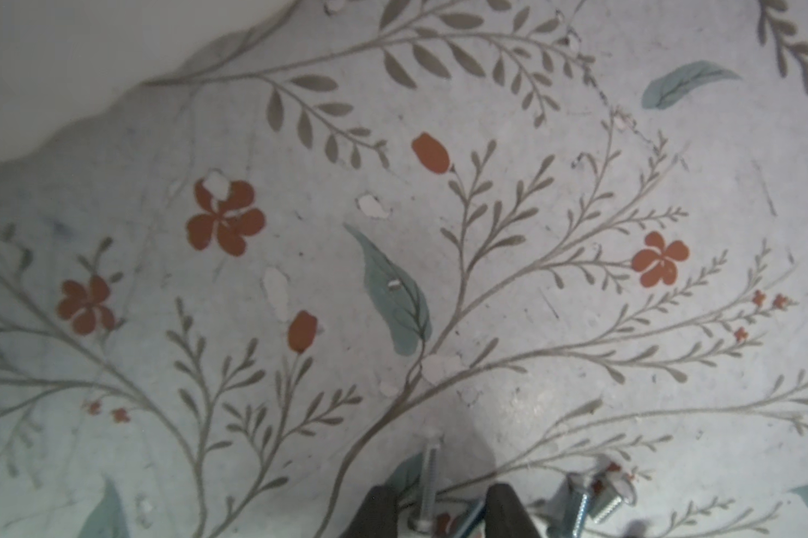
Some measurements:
How much farther forward along the approach axis is the small silver screw @ (617, 493) than the fingertips? 0.2 in
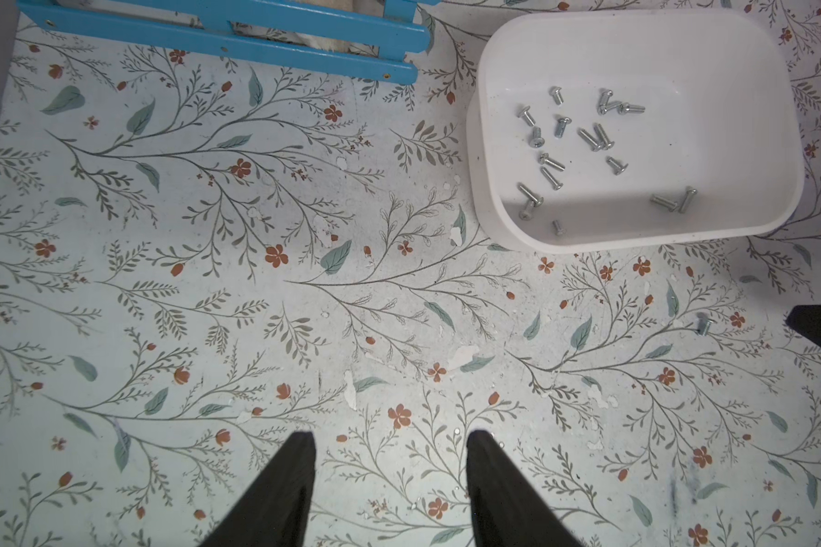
How much farther forward along the approach axis is the small silver screw @ (546, 159) than the fingertips? 9.1 in
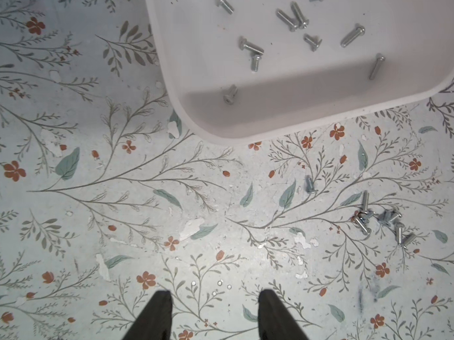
How much farther forward along the approach axis is the screw @ (360, 29) than the fingertips? 8.2 in
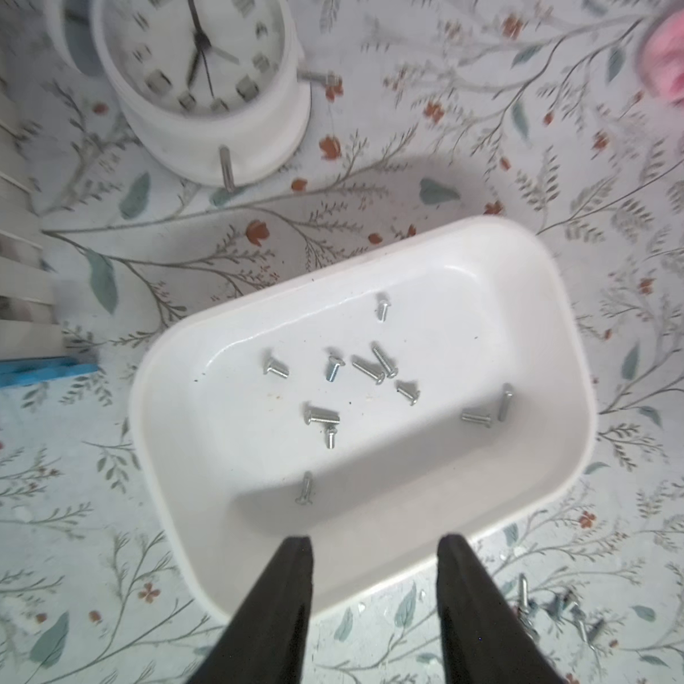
How much farther forward along the approach axis is the round white clock @ (200, 62) than the fingertips? 7.5 in
